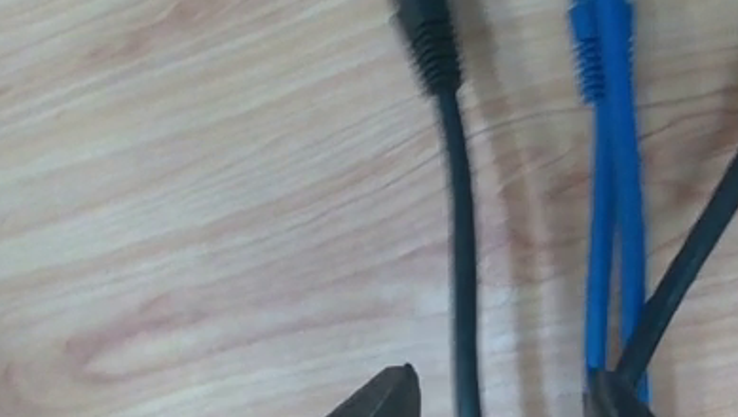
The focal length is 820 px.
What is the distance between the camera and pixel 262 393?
23.9cm

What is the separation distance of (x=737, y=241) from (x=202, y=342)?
15.0cm

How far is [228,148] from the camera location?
23.0 cm

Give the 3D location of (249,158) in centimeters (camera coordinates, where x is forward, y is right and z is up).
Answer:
(22.8, -3.0, 1.3)

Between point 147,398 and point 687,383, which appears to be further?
point 147,398

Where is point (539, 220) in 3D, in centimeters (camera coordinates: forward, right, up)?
(20.2, 4.3, -0.3)

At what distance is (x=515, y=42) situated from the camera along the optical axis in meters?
0.198

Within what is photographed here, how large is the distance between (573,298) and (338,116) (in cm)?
7.6

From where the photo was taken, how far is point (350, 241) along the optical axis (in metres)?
0.222

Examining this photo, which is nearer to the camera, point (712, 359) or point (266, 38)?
point (712, 359)

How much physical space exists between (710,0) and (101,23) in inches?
6.20

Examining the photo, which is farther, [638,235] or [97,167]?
[97,167]

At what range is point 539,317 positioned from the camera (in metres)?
0.205

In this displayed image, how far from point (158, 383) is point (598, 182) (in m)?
0.143

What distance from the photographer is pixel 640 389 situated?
18.7cm

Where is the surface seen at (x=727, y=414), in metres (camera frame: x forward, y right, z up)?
(0.191, 0.091, -0.052)

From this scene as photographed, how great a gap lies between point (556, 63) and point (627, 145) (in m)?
0.029

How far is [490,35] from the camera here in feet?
0.656

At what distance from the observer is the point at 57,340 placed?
0.260 m

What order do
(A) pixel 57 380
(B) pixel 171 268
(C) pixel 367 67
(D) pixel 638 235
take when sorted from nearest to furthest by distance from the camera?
(D) pixel 638 235 < (C) pixel 367 67 < (B) pixel 171 268 < (A) pixel 57 380

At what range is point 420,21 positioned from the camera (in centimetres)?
19.1

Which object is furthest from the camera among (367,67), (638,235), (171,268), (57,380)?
(57,380)
